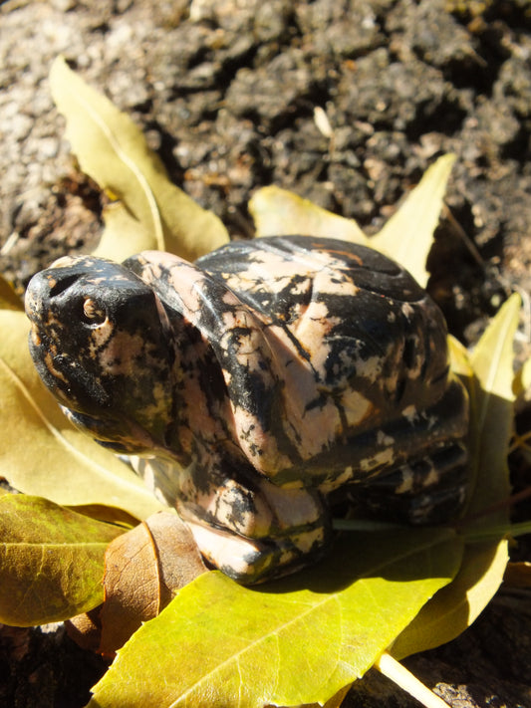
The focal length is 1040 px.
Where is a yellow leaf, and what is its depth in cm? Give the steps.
Location: (132, 169)
Opposite edges: (50, 72), (203, 253)
Span in pixels = sqrt((203 - 50)**2 + (253 - 72)**2) = 237 px
Physical span ~ 3.2 cm
Distance = focal length * physical span / span in pixels = 1040 * 3.2 / 237 = 14.0 cm
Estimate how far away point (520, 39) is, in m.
0.167
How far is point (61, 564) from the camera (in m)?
0.107
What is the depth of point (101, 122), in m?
0.141
